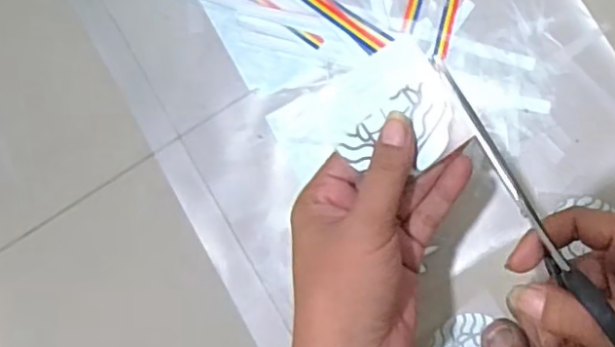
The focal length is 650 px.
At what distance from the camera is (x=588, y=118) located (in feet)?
1.561

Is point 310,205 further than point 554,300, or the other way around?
point 310,205

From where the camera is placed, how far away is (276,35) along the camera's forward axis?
1.744 ft

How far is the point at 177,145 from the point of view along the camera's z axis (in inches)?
21.43

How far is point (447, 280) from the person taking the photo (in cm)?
49.7

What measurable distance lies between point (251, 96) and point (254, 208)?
91mm

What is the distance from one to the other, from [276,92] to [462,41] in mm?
154

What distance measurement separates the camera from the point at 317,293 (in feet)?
1.106

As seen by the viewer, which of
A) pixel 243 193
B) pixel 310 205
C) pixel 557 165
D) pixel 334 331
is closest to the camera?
pixel 334 331

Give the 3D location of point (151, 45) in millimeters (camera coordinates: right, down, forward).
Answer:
(-128, -107, 556)

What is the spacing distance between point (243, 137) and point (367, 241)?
22.7 centimetres

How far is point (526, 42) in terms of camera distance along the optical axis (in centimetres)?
48.6

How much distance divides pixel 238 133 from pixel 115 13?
146 millimetres

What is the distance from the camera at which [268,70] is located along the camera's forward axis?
0.534 meters

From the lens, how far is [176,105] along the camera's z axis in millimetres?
551

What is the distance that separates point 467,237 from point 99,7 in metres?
0.355

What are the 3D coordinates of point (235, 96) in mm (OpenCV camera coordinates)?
(-57, -63, 541)

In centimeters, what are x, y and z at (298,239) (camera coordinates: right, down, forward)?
(-0.4, 3.6, 36.7)

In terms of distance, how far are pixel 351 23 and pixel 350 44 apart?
16 mm

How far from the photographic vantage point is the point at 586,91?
476 mm

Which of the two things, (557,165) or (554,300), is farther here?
(557,165)

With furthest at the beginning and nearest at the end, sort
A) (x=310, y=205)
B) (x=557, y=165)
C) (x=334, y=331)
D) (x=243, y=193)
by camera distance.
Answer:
(x=243, y=193)
(x=557, y=165)
(x=310, y=205)
(x=334, y=331)

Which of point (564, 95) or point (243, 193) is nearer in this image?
point (564, 95)
